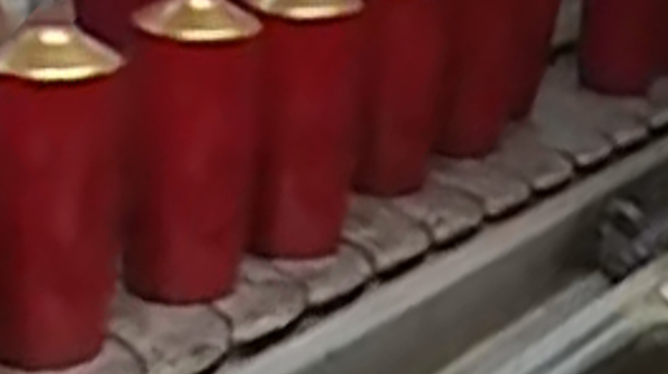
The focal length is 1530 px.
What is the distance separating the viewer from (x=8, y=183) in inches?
31.47

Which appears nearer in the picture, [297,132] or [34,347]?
[34,347]

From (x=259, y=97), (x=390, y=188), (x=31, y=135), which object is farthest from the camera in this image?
(x=390, y=188)

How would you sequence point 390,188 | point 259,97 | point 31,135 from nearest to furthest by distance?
point 31,135
point 259,97
point 390,188

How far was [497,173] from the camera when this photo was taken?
1115 millimetres

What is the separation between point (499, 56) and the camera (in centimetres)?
115.0

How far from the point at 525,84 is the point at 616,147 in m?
0.091

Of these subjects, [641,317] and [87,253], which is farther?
[641,317]

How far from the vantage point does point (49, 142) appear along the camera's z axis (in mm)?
797

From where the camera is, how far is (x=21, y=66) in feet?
2.580

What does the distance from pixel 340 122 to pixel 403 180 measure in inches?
4.88

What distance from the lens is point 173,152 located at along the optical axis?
2.946ft

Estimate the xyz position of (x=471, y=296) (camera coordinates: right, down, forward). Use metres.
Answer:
(0.085, 0.068, 0.948)

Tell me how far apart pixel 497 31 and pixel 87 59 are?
430 millimetres

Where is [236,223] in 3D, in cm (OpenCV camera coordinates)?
(-6.0, 2.2, 93.6)

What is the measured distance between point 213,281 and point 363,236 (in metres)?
0.115

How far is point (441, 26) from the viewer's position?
42.17 inches

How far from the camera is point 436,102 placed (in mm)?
1091

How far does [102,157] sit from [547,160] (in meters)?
0.430

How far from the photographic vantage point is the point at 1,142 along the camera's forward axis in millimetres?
790

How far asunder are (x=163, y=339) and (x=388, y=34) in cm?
26.9

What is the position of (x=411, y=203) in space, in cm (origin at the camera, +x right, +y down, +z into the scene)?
(5.2, 1.1, 104.6)

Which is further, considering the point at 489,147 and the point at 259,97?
the point at 489,147
